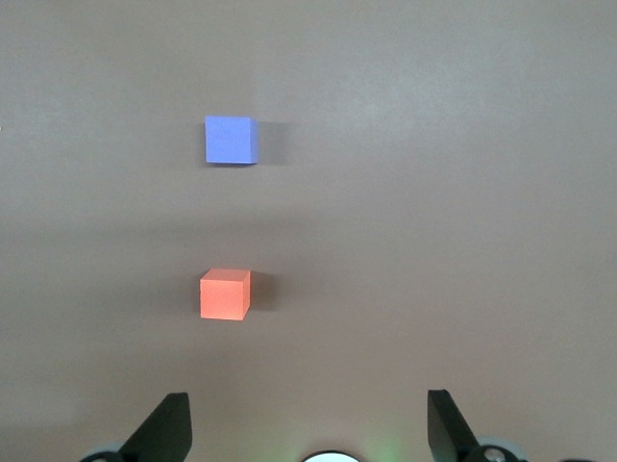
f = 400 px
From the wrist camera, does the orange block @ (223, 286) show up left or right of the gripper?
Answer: left
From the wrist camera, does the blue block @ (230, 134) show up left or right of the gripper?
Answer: left
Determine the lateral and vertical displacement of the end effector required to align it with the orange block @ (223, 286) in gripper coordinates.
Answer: 0.148 meters left, 0.040 meters down
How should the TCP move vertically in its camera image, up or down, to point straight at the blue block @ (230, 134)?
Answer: up
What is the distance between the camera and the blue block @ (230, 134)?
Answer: 0.530 meters
